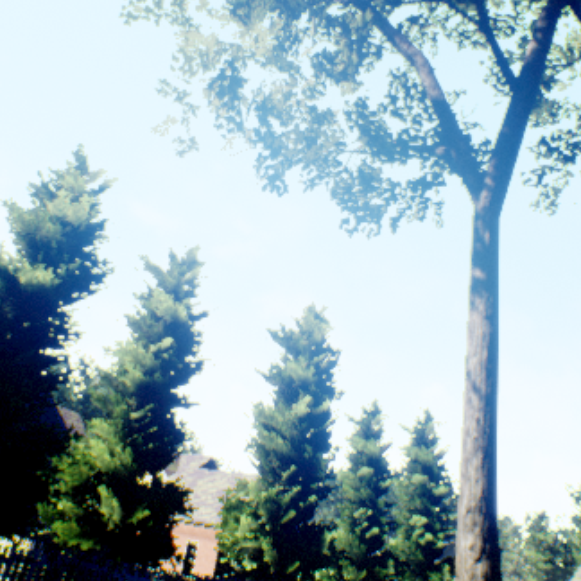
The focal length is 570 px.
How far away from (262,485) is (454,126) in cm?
2103

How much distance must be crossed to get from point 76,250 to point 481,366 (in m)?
12.9

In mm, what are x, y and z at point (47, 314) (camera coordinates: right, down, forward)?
(-7175, 622, 17024)

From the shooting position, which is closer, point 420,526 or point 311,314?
point 311,314

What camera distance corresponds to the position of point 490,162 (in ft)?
35.9

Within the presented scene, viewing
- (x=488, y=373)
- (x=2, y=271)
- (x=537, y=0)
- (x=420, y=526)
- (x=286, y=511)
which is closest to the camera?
(x=488, y=373)

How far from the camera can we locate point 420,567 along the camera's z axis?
3829cm

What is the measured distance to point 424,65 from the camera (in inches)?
482

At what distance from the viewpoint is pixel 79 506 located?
67.6 ft

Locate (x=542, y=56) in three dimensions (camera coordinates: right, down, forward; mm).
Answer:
(5055, -4714, 11060)

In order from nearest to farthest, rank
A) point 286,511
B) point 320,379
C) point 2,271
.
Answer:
1. point 2,271
2. point 286,511
3. point 320,379

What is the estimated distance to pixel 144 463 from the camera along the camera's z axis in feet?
70.1

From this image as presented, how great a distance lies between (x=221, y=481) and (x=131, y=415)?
109 ft

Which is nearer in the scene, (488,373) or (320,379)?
(488,373)

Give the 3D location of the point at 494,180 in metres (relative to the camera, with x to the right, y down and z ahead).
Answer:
(3.84, -2.13, 10.76)

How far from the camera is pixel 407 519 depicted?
39287mm

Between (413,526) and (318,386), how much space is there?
14.4m

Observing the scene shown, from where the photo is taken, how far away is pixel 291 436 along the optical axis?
92.8 ft

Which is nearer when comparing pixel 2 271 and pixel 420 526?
pixel 2 271

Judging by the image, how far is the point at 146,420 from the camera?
2119 cm

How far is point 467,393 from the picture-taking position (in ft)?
31.9

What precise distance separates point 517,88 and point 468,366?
5522mm

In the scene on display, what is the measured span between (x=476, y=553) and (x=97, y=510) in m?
14.8
